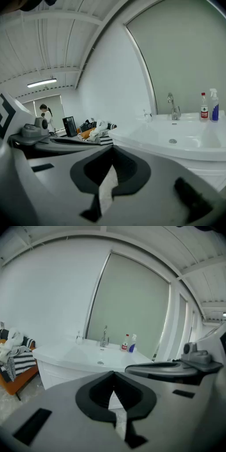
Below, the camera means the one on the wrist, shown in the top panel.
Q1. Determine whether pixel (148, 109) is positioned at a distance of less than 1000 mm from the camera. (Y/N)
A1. Y

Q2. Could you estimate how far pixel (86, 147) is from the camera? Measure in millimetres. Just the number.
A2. 86

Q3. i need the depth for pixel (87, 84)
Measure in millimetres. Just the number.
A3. 2154

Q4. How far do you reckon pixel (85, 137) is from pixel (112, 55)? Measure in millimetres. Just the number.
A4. 1847

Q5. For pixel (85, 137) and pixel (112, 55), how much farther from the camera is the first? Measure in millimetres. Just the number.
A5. 511

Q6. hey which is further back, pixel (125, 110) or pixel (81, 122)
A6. pixel (81, 122)

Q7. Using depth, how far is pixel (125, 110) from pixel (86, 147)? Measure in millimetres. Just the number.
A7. 999

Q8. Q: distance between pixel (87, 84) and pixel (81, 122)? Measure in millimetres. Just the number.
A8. 2213

